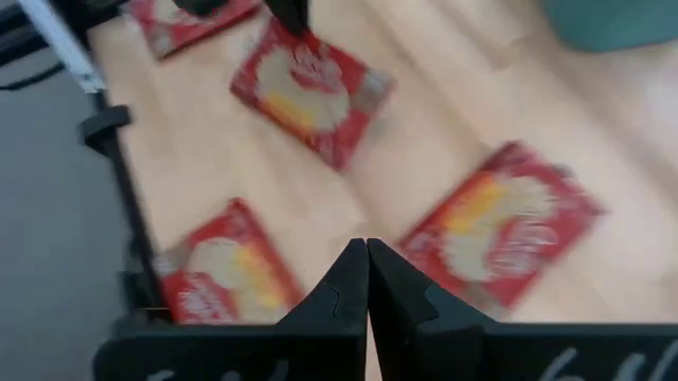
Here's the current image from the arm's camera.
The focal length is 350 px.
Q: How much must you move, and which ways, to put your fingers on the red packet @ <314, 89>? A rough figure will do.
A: Left: 34 millimetres / up: 32 millimetres / forward: 260 millimetres.
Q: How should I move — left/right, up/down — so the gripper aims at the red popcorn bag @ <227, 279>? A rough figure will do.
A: Left: 107 millimetres / down: 122 millimetres.
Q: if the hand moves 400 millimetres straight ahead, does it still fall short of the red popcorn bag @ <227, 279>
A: No.
